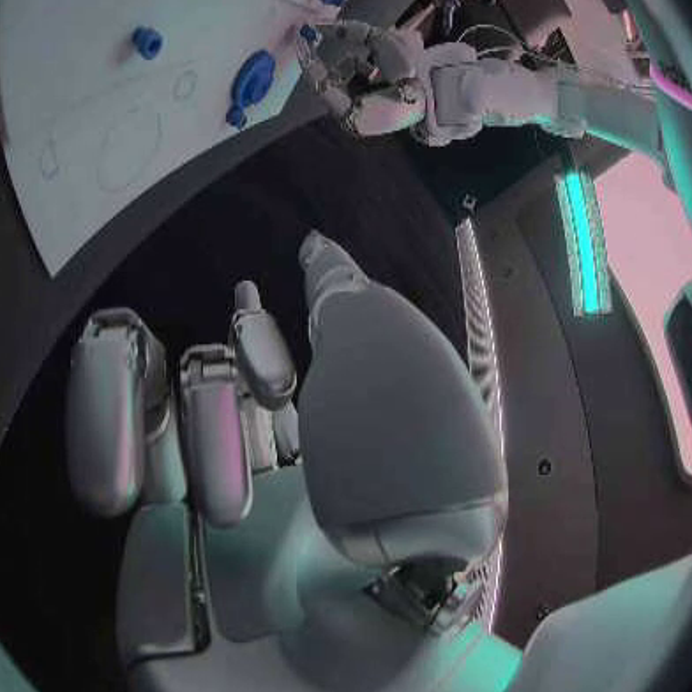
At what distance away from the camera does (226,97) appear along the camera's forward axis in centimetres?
17.3

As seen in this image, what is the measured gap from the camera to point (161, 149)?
14.3 cm

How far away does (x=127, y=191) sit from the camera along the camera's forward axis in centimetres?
13.6

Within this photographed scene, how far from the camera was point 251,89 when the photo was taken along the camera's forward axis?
0.599 ft

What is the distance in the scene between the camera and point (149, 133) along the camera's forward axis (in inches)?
4.57

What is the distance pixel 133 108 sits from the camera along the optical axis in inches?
3.35

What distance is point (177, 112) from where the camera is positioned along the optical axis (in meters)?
0.128

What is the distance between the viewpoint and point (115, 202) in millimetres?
128

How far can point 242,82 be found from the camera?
16.4 cm
